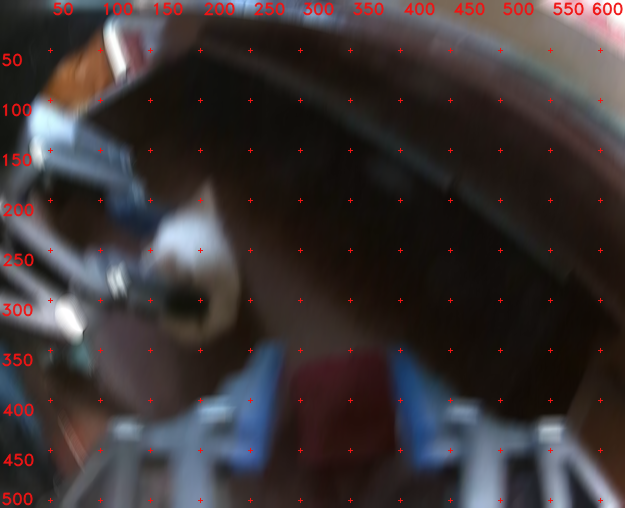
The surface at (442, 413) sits 6.7 cm from the camera.
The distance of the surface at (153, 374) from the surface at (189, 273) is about 7.2 cm.
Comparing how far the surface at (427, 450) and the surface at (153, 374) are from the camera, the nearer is the surface at (427, 450).
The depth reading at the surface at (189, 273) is 14.6 cm.
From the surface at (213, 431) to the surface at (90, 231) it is 23.0 cm.
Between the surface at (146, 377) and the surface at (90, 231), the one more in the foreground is the surface at (146, 377).
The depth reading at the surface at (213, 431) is 6.5 cm.
